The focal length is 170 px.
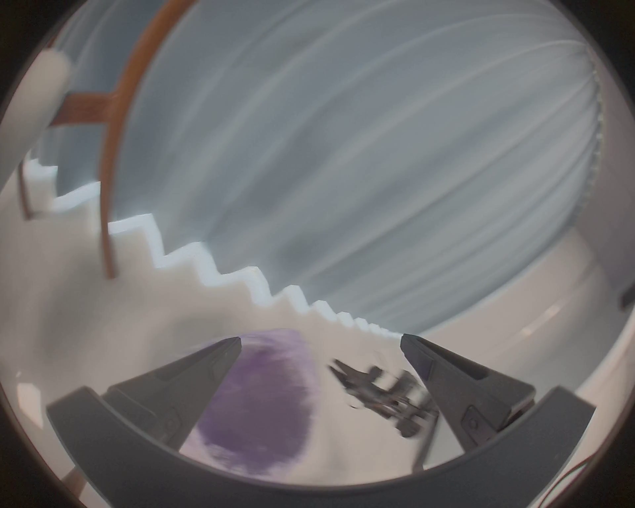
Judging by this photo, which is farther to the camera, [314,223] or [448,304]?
[448,304]

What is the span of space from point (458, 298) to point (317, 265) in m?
1.308

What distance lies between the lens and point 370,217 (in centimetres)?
43.7

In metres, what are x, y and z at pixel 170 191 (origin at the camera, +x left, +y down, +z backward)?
(0.344, -0.149, -0.310)

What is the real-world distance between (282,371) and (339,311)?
63.2 centimetres

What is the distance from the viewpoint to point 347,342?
865mm

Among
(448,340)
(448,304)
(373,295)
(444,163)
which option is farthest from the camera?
(448,340)

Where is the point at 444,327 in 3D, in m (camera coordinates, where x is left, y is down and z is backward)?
(-1.561, 0.892, -1.699)

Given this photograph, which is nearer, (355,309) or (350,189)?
(350,189)

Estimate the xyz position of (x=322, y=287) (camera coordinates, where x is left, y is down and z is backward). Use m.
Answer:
(-0.023, 0.136, -0.710)

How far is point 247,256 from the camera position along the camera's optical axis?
475 mm

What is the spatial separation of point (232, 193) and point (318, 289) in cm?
49.9

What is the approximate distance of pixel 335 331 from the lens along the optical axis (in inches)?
33.21

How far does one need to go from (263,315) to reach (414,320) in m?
1.302

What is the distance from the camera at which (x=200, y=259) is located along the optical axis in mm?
491

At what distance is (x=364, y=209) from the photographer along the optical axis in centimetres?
44.5

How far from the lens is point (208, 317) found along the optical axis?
16.41 inches

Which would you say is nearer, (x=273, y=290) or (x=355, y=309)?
(x=273, y=290)

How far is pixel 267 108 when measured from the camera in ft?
0.732

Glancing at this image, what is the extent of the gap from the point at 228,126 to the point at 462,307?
211.2 cm

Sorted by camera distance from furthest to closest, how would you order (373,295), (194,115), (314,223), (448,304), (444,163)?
1. (448,304)
2. (373,295)
3. (314,223)
4. (444,163)
5. (194,115)

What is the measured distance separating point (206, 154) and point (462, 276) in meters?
1.238

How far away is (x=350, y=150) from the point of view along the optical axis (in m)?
0.279
